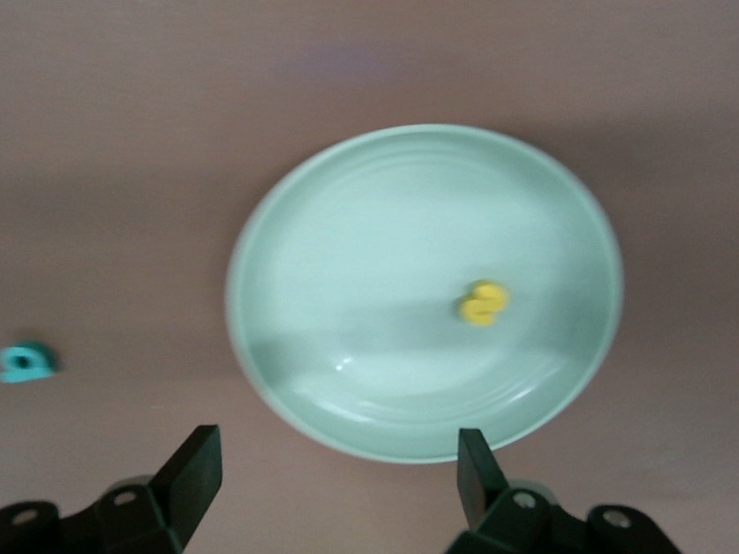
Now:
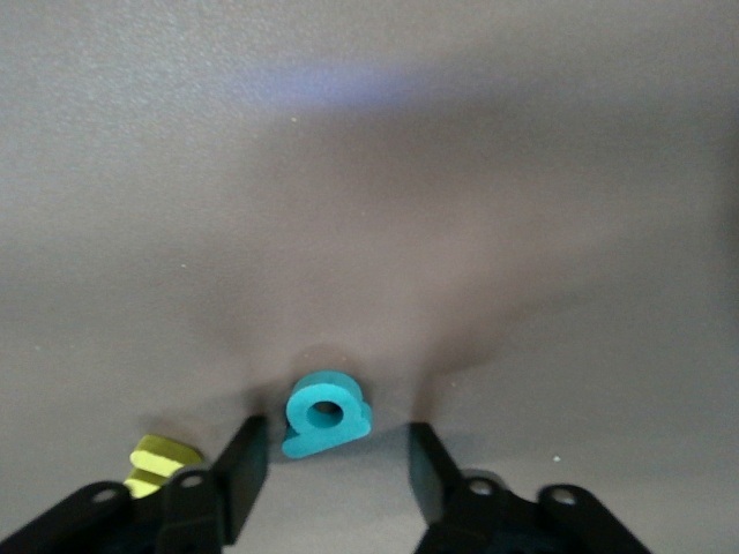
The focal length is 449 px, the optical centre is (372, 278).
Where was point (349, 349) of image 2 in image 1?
[41, 332]
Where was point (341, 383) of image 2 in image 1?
[32, 348]
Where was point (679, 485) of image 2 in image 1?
[221, 430]
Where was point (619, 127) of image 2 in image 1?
[159, 260]
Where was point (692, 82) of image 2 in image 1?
[187, 249]
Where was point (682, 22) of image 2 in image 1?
[178, 226]
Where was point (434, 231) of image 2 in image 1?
[79, 286]
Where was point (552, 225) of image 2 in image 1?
[135, 295]
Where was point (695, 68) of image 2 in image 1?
[187, 244]
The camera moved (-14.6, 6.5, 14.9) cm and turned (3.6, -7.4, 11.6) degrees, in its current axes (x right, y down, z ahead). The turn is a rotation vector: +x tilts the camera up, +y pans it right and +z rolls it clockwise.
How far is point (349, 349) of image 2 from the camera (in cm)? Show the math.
Same point in image 1: (41, 332)
Lens distortion: small
Without the rotation = (41, 332) rotated by (-3.6, 7.4, -11.6) degrees = (138, 411)
Shift in x = 138 - 349 = -211 px
Pixels from centre = 138 - 372 = -234 px
Depth = (focal length * move right - pixels from centre * move ahead) / shift = (449 * (-14.6) - (-234) * 14.9) / (-211) = (-6555.4 - (-3486.6)) / (-211) = -3068.8 / (-211) = 14.5 cm
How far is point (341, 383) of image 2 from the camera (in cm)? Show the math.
Same point in image 1: (32, 348)
Lens distortion: small
Without the rotation = (32, 348) rotated by (-3.6, 7.4, -11.6) degrees = (133, 428)
Shift in x = 133 - 341 = -208 px
Pixels from centre = 133 - 372 = -239 px
Depth = (focal length * move right - pixels from centre * move ahead) / shift = (449 * (-14.6) - (-239) * 14.9) / (-208) = (-6555.4 - (-3561.1)) / (-208) = -2994.3 / (-208) = 14.4 cm
